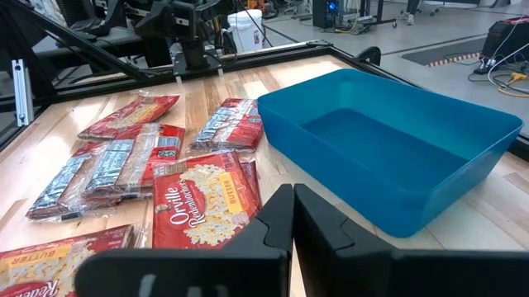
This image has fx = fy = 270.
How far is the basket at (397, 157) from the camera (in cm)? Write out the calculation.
Actual span ≈ 25.8 cm
Opposite edges: (262, 121), (480, 183)
Apparent span = sqrt((480 - 262)^2 + (183 - 121)^2) = 227 px
Depth = focal length * actual span / apparent span = 270 * 25.8 / 227 = 30.7 cm
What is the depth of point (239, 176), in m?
0.297
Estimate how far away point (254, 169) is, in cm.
33.4
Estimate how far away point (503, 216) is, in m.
0.251
